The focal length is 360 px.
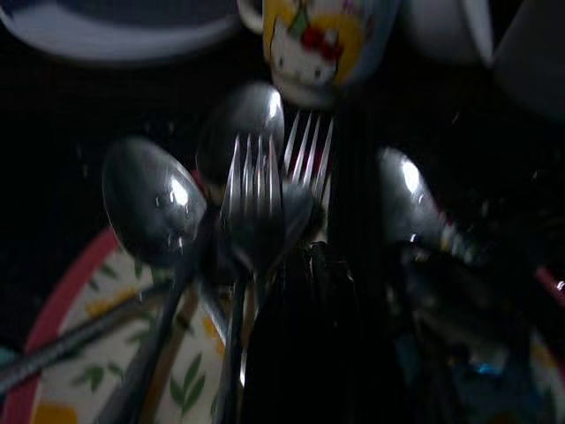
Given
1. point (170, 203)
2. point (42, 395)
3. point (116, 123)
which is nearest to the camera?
point (42, 395)

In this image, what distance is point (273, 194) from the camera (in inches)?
6.52

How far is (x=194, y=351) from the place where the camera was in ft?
0.438

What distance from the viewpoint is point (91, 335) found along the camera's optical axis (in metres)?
0.135

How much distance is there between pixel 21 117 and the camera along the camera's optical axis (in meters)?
0.236

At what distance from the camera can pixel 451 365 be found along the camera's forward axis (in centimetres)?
12.1

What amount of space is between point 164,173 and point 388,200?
0.108 meters

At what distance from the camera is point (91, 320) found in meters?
0.138

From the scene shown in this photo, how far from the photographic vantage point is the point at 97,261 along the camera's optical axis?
0.154 metres

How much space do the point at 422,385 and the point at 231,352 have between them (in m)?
0.068

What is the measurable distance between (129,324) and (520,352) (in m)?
0.148

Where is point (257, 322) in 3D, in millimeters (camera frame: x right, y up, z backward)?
(-6, -23, -75)

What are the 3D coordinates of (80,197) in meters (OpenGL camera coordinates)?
(-0.111, 0.007, -0.193)

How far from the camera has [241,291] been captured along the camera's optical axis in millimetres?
144

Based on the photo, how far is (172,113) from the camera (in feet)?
0.814

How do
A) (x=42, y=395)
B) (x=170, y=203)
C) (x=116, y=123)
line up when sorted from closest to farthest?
1. (x=42, y=395)
2. (x=170, y=203)
3. (x=116, y=123)

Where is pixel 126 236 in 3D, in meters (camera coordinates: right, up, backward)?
(-0.070, -0.011, -0.159)

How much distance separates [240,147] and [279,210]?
3.9cm

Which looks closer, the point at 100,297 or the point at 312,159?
the point at 100,297

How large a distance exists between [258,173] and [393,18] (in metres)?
0.136

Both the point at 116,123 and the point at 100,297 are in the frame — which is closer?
the point at 100,297

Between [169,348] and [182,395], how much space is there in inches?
0.71
